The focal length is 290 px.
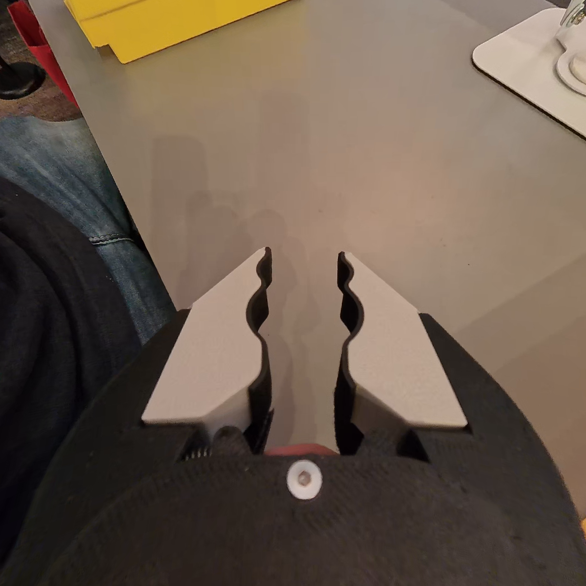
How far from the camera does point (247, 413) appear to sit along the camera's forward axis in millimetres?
73

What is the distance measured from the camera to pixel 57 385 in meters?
0.203

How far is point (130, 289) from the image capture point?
10.93 inches

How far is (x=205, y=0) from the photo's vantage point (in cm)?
33.2

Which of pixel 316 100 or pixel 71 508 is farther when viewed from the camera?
pixel 316 100

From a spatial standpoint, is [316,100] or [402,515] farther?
[316,100]

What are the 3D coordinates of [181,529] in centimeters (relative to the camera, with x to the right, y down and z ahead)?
(-1.7, 3.6, 4.6)

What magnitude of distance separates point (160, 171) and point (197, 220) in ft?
0.244

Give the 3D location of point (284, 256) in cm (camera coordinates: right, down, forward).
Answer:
(-0.7, -3.2, 24.6)

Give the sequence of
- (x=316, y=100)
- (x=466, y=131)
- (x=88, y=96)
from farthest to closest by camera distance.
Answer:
(x=88, y=96) > (x=316, y=100) > (x=466, y=131)

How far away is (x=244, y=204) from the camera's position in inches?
10.52

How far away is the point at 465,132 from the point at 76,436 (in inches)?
14.33

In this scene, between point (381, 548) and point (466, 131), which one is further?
point (466, 131)

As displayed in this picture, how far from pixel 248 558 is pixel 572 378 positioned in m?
0.255

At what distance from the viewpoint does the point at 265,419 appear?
0.663 ft

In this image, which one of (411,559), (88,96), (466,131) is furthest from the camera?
(88,96)

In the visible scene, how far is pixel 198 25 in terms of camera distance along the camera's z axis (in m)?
0.350

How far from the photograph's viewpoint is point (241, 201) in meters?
0.269

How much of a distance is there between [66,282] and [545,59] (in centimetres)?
53.7

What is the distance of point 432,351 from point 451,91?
352 mm

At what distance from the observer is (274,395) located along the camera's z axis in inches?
8.22

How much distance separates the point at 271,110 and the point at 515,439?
1.134 ft

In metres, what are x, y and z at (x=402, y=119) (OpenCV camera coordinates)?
(0.115, -0.184, 0.292)
